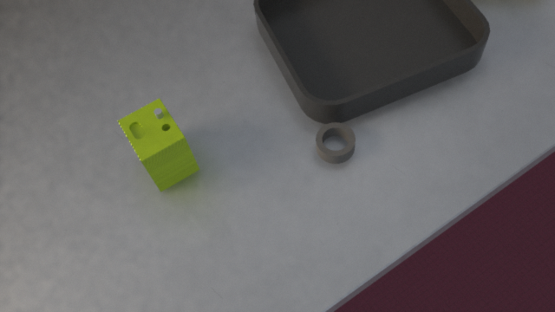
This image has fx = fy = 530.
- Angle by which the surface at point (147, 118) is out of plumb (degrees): 90 degrees
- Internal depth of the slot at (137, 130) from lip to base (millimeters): 4 mm
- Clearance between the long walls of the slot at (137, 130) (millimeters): 13 mm
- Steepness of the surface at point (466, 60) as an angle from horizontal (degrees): 90 degrees
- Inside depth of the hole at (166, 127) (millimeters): 7 mm
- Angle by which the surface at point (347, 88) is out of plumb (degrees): 90 degrees
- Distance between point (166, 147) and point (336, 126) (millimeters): 202 mm
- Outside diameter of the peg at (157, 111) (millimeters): 9 mm
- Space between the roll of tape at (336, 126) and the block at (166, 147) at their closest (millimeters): 144 mm
